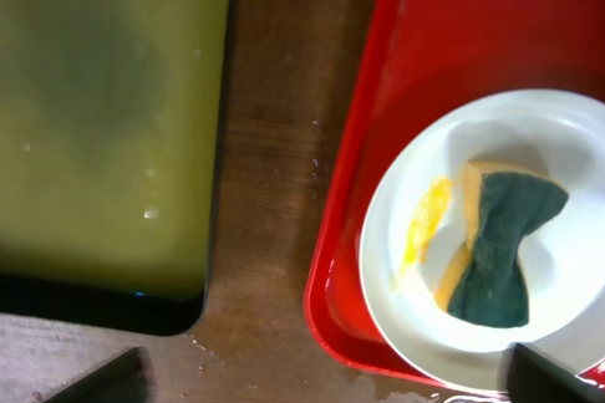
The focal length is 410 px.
To move the sponge farther from the frame's centre, would a right or left pan of the camera help? Answer in JSON.
Answer: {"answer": "left"}
Which of left or right would make the claim 'the sponge isn't on the gripper's ___' the truth, judging by the camera view? Answer in JSON.
Answer: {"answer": "left"}
